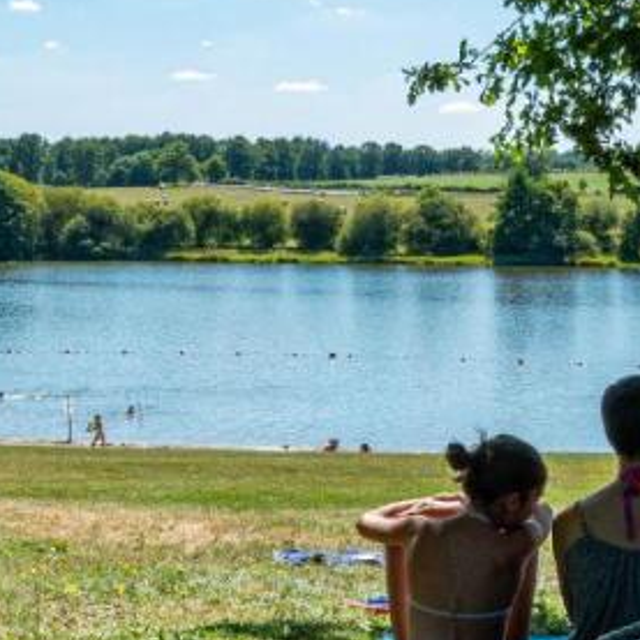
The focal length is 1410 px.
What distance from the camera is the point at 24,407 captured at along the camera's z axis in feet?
159

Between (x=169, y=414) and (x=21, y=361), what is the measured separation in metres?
18.2

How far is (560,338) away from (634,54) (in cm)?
6481

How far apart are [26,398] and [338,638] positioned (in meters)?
44.2

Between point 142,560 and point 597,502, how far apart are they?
249 inches

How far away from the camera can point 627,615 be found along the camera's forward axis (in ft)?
17.1

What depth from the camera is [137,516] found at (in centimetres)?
1472

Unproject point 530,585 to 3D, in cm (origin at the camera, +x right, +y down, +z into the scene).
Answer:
(88, 112, 588)

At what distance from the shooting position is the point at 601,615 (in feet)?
17.3

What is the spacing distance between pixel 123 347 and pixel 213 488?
5073 cm

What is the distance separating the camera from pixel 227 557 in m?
11.3

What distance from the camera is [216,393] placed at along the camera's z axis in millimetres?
52589

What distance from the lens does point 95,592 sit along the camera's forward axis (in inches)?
363

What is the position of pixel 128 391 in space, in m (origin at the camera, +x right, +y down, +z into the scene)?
(-7.26, 2.73, 53.26)

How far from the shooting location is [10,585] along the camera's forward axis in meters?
9.44

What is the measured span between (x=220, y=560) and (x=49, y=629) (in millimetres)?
3312

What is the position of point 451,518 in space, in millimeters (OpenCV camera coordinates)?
(536, 810, 5706)

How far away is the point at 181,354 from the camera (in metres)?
66.1
